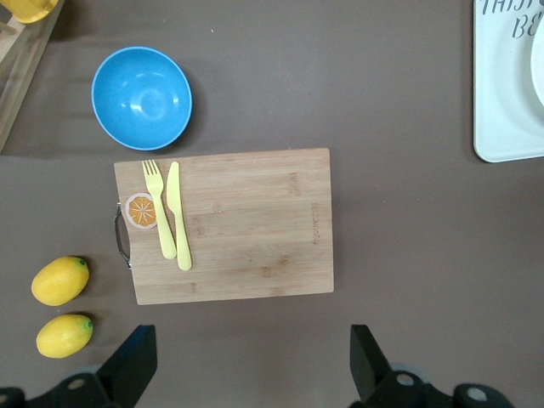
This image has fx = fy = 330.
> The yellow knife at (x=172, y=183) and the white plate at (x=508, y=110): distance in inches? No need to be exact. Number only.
21
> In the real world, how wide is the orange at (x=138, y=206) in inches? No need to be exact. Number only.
2
